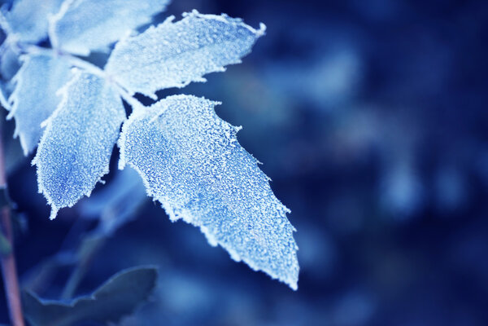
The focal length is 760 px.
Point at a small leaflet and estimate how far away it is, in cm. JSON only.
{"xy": [210, 182], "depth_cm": 16.8}
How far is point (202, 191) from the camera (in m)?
0.167
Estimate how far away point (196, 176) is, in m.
0.169
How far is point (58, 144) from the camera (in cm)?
17.7
